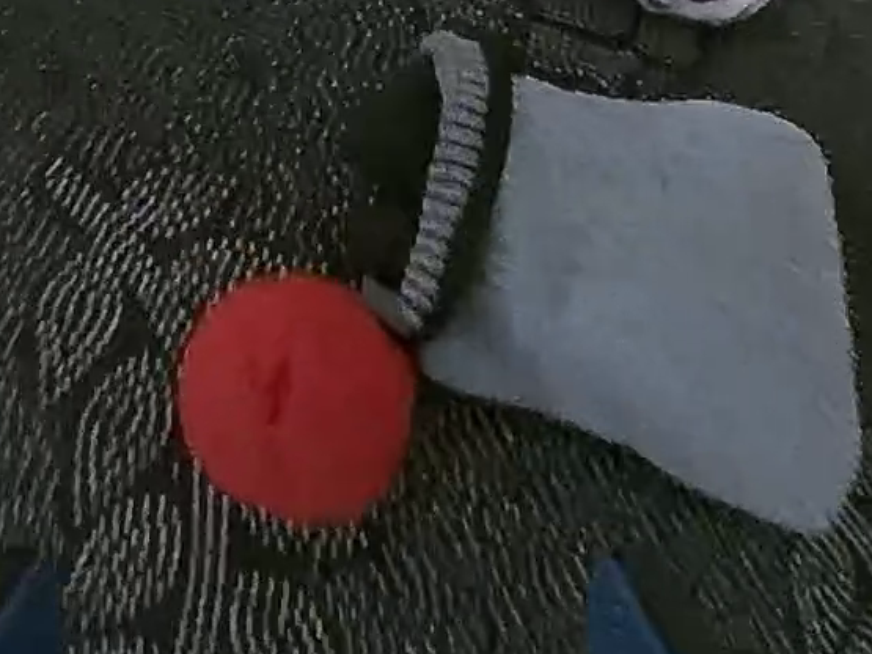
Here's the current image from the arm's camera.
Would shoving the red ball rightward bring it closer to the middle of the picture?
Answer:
Yes.
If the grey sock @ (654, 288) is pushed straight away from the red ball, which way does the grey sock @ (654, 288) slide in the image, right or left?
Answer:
Right.
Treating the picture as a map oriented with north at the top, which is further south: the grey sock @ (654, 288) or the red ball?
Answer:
The red ball.
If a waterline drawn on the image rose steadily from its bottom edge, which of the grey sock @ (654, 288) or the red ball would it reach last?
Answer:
The grey sock.
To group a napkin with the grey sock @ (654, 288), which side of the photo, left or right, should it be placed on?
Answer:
Right.
